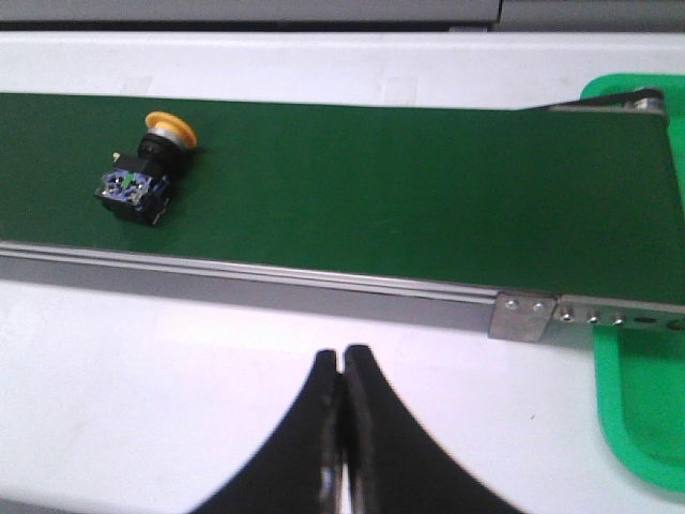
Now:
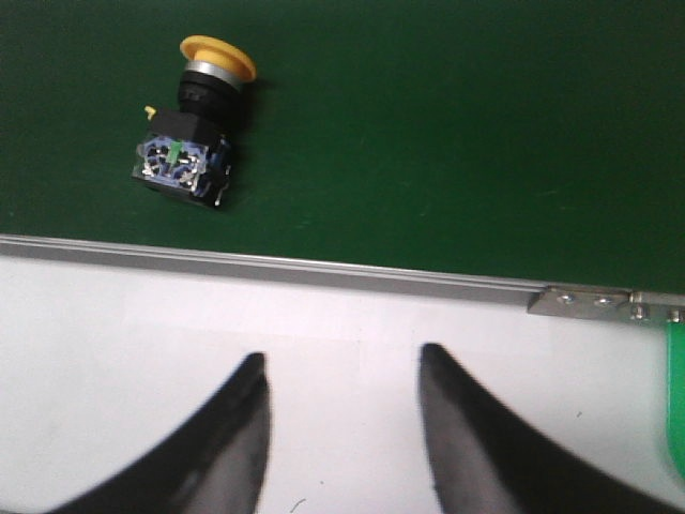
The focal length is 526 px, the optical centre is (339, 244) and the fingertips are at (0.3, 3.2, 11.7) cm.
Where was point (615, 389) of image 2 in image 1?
[560, 397]
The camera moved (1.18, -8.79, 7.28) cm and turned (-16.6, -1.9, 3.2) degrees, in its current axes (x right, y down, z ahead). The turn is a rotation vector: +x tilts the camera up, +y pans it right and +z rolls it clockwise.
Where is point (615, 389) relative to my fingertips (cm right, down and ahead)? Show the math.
Match in image 1: (560, 397)
Lens distortion: small
With the camera's turn undone = (560, 397) rotated by (16.6, 1.9, -3.2) degrees = (576, 229)
Disparity in y = 229 - 389 = -160 px
Pixels from centre = 229 - 244 = -15 px
Depth = (focal length * move down - pixels from centre * move ahead) / disparity = (526 * (-8.79) - (-15) * 7.28) / (-160) = (-4623.54 - (-109.2)) / (-160) = -4514.34 / (-160) = 28.2 cm
Right of the camera = (x - centre x) * depth / focal length = (615 - 339) * 28.2 / 526 = 14.8 cm
Down from the camera = (y - centre y) * depth / focal length = (389 - 244) * 28.2 / 526 = 7.8 cm
Offset = (right, down, depth) - fingertips = (14.8, 7.8, 28.2) - (0.3, 3.2, 11.7) = (14.5, 4.6, 16.5) cm
Is that point where the fingertips would close? no
